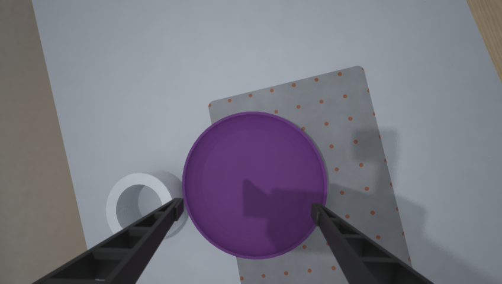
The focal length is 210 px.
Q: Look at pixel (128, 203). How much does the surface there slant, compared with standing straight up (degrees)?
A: 0 deg.
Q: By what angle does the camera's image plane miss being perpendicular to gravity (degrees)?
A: 9 deg.
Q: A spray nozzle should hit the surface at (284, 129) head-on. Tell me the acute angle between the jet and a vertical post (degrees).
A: 37 deg.
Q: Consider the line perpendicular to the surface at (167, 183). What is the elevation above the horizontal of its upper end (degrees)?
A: 1 deg.
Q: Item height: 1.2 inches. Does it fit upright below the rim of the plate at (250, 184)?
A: No.
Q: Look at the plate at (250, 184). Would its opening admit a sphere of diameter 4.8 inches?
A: Yes.
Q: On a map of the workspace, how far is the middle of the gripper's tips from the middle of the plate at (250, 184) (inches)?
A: 0.7 inches.
